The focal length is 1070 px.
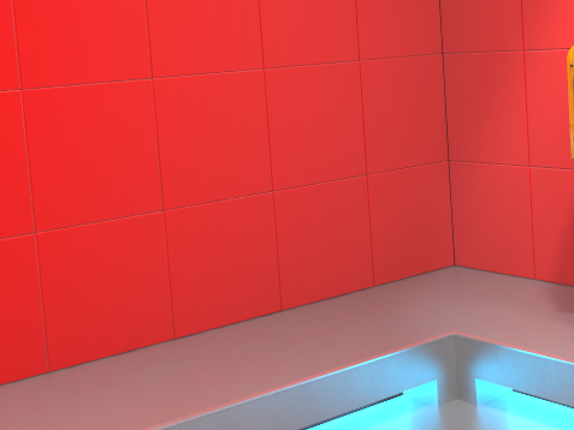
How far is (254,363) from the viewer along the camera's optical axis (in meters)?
3.78

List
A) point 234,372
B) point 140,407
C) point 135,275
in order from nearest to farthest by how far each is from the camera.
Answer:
point 140,407
point 234,372
point 135,275

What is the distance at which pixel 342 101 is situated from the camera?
4.53 m

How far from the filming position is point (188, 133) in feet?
13.5

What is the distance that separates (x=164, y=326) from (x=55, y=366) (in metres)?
0.44

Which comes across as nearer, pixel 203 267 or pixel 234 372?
pixel 234 372

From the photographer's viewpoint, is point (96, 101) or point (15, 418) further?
point (96, 101)

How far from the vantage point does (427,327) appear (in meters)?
4.03

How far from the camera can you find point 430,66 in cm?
481

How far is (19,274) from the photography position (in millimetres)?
3784

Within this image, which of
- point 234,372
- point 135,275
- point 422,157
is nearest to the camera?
point 234,372

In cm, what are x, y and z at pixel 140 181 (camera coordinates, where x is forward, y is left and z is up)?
(402, 54, 13)

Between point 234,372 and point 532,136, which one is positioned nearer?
point 234,372

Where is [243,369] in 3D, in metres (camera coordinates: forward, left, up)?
(3.72, 0.14, -0.53)

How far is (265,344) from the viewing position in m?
4.00

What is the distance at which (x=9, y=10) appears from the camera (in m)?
3.67

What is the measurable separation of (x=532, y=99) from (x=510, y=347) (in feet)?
4.09

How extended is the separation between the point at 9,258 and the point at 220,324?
0.91 metres

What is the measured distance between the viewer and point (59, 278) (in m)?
3.87

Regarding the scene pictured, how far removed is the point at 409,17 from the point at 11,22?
1818 mm

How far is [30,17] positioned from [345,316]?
166 cm

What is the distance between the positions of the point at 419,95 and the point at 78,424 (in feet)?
7.33

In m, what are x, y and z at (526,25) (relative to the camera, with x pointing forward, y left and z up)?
(4.41, -1.01, 0.80)
